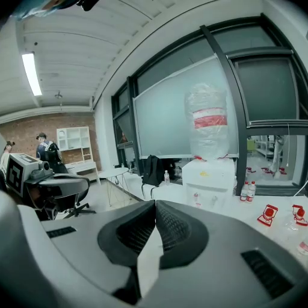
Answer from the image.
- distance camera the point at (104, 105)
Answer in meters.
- around 2.537 m
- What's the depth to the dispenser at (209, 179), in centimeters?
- around 49.4 cm
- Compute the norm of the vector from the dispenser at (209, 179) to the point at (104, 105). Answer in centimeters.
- around 328.7 cm
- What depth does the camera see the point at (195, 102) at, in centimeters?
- around 47.1 cm
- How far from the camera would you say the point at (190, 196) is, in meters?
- around 0.608 m
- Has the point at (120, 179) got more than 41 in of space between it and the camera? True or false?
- true
